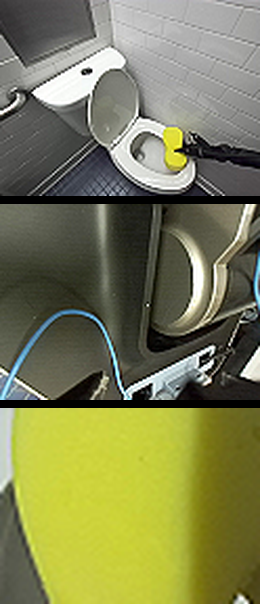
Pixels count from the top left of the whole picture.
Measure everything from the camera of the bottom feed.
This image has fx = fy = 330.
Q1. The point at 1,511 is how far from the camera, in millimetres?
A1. I'd say 319 mm.

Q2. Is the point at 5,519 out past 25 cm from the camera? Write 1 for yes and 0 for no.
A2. 1

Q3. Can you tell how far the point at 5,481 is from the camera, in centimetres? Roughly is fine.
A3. I'd estimate 30 cm.

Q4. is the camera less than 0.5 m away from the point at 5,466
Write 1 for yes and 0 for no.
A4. 1

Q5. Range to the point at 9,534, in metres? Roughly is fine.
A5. 0.34 m from the camera.

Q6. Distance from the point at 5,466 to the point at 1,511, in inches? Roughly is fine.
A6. Approximately 2 in.

